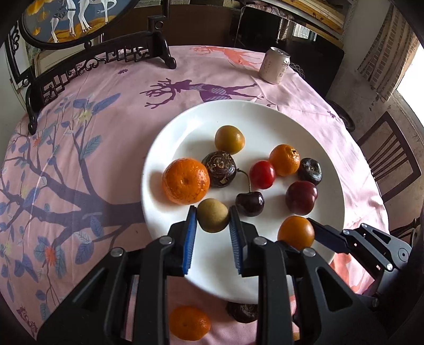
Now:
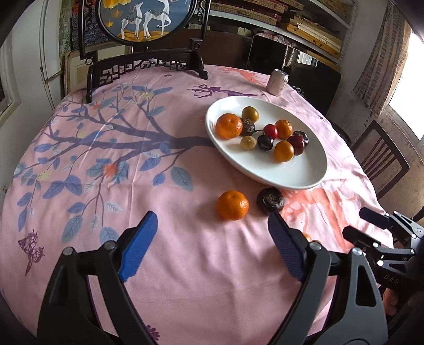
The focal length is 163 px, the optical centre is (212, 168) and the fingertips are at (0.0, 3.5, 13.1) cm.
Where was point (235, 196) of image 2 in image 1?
[188, 324]
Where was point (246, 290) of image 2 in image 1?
out of view
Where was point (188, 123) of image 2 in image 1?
[128, 169]
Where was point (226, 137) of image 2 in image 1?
[180, 204]
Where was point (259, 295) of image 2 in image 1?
out of view
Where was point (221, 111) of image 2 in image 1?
[177, 141]
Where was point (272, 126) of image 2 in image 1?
[265, 164]
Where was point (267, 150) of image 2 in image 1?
[253, 215]
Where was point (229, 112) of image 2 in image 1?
[194, 136]
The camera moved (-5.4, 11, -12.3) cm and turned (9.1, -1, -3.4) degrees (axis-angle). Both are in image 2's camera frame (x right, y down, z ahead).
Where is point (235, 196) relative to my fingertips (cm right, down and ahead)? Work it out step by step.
Match in image 1: (188, 324)
Lens distortion: too large to triangulate
Depth by eye ≈ 19.0 cm
Right of the camera = (x − centre x) × depth ÷ focal length = (235 − 212) × 19.0 ÷ 163 = 2.7 cm
Down from the camera = (y − centre y) × depth ÷ focal length = (196 − 168) × 19.0 ÷ 163 = 3.3 cm
From the fingertips = (right, down, depth) − fingertips = (2.7, 3.3, 19.0) − (0.0, 3.5, 13.1) = (2.7, -0.2, 5.9) cm
Between the fingers? no
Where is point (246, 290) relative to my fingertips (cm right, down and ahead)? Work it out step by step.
Match in image 1: out of view, so can't triangulate
Depth by eye ≈ 14.2 cm
Right of the camera ≈ 3.8 cm
Down from the camera ≈ 13.6 cm
From the fingertips = (right, down, depth) − fingertips = (3.8, 13.6, 14.2) − (0.0, 3.5, 13.1) = (3.8, 10.1, 1.1) cm
Between the fingers? no
